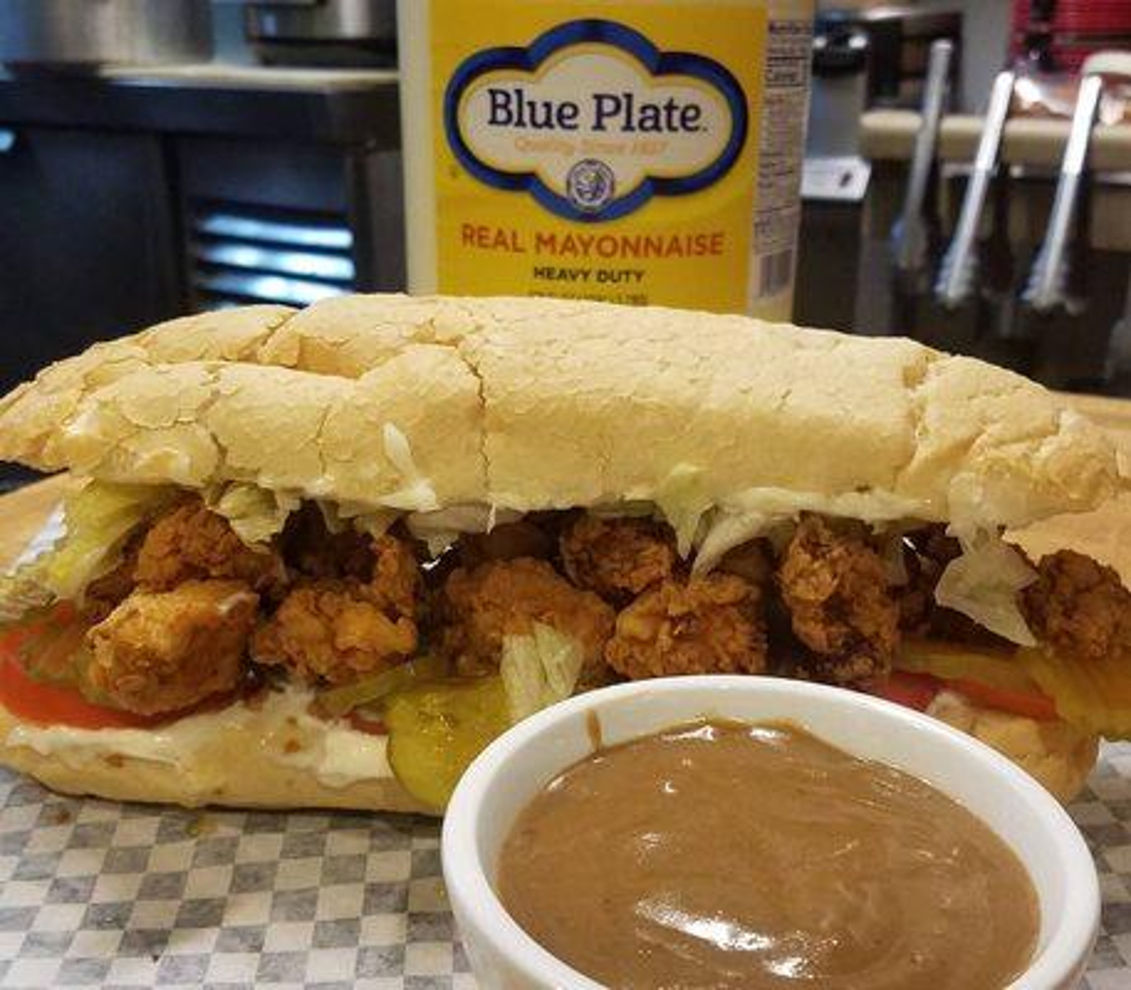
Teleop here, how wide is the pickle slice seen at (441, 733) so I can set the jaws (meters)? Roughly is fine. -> 0.03 metres
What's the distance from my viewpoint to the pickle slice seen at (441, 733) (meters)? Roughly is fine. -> 0.51 metres
